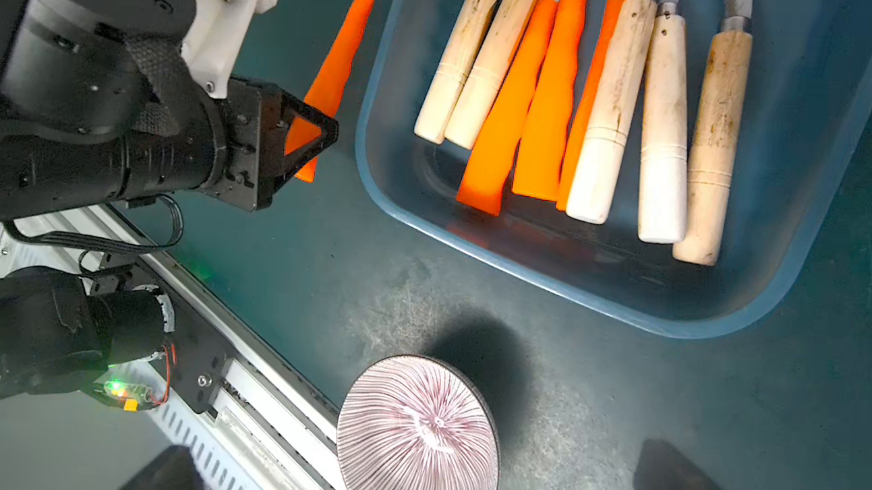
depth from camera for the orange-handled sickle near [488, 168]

Roughly 12.5 inches.

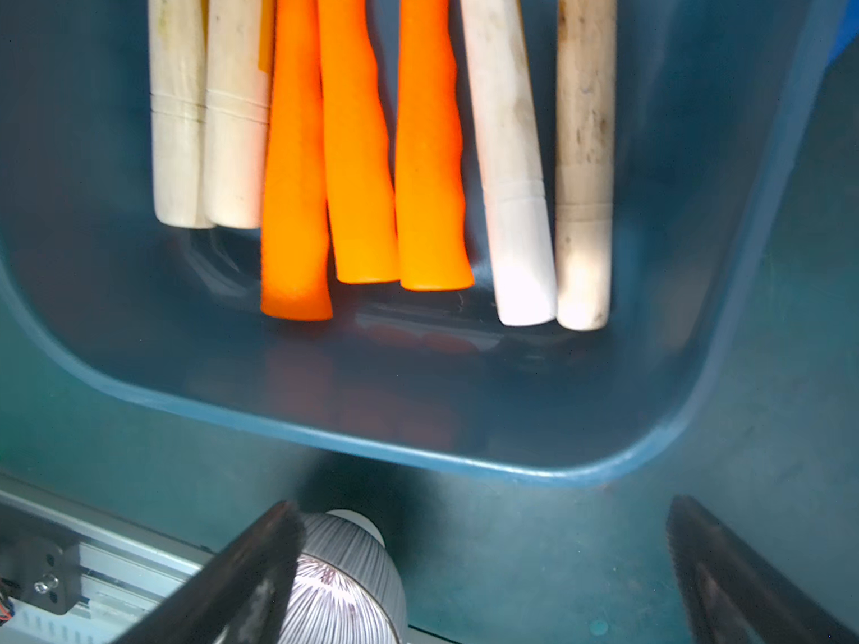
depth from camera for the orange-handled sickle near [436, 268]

Roughly 6.4 inches.

